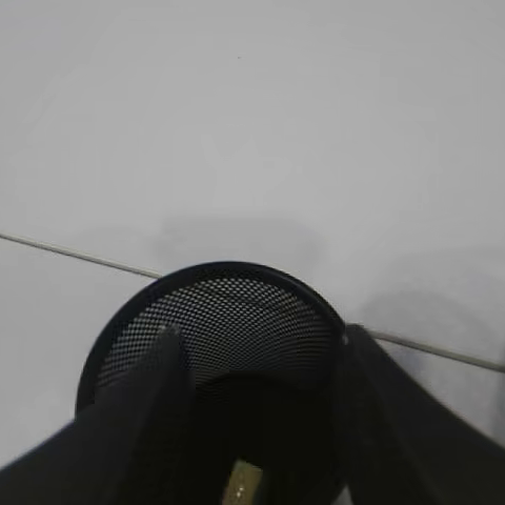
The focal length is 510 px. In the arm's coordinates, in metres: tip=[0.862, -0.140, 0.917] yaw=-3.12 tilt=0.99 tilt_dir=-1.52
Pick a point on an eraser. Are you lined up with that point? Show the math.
Eraser: at (247, 484)
Where the gripper would land if lowered vertically: (268, 444)
Gap right in the image ≈ -0.009 m
Gap up in the image ≈ -0.018 m
Image right, in the arm's axes = (cos(yaw), sin(yaw)) = (cos(-3.12), sin(-3.12)) = (-1.000, -0.022)
Image up, in the arm's axes = (-sin(yaw), cos(yaw)) = (0.022, -1.000)
Move = gap right * image right + gap up * image up = -0.009 * (-1.000, -0.022) + (-0.018) * (0.022, -1.000) = (0.009, 0.018) m
New position = tip + move = (0.862, -0.140) + (0.009, 0.018) = (0.871, -0.122) m
Length of the move = sqrt(0.009^2 + 0.018^2) = 0.02012 m
Lined up (within 0.02 m)? 0.02012 >= 0.02, so no
